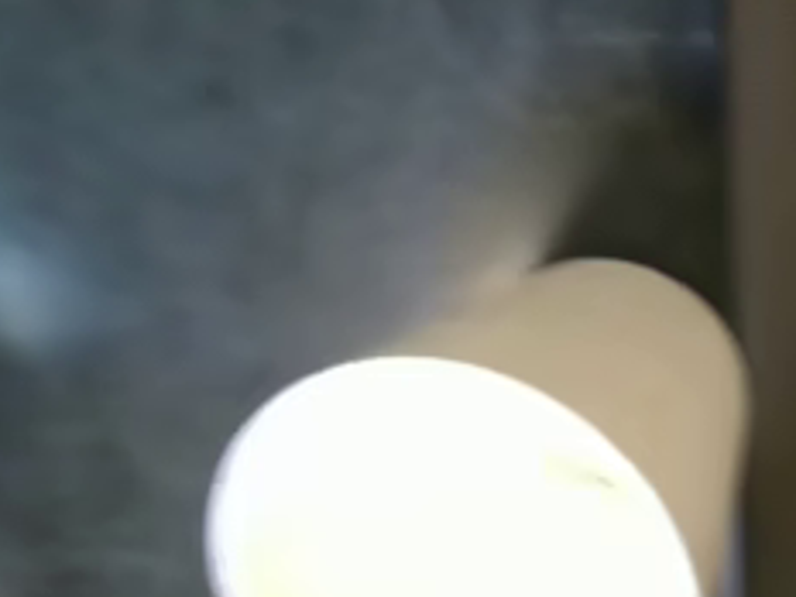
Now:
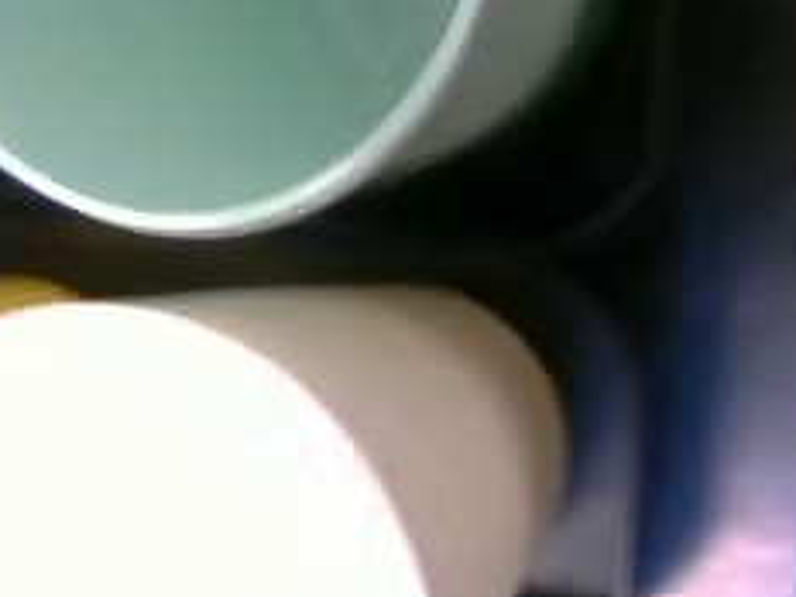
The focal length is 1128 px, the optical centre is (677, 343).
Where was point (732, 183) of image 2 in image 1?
out of view
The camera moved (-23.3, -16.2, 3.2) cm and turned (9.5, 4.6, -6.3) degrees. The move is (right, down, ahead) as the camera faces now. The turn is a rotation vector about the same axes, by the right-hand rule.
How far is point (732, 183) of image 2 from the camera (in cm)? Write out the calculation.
In image 1: out of view, so can't triangulate
Estimated depth ~ 19.2 cm
